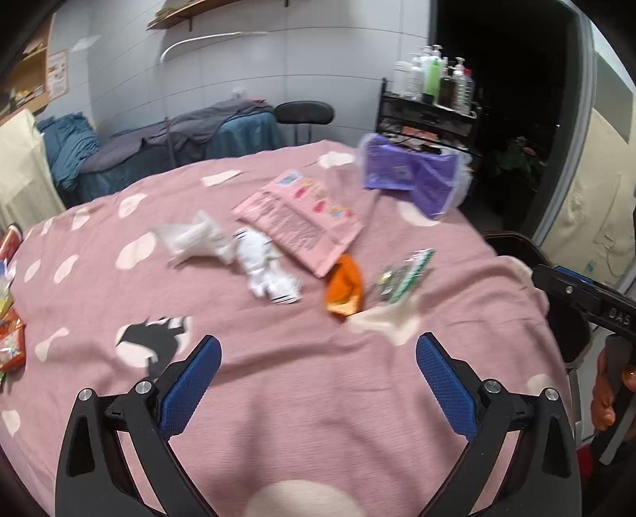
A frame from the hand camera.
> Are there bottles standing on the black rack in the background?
Yes, several bottles are standing on the black rack.
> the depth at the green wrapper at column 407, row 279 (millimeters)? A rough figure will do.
201
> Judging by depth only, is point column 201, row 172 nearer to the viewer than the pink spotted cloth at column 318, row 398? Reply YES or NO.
NO.
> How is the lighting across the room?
Bright overall, with a dark doorway
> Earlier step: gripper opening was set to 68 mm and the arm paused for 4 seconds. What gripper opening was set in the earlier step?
68 mm
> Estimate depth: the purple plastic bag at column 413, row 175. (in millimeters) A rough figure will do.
275
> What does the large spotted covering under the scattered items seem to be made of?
It seems to be made of soft woven fabric.
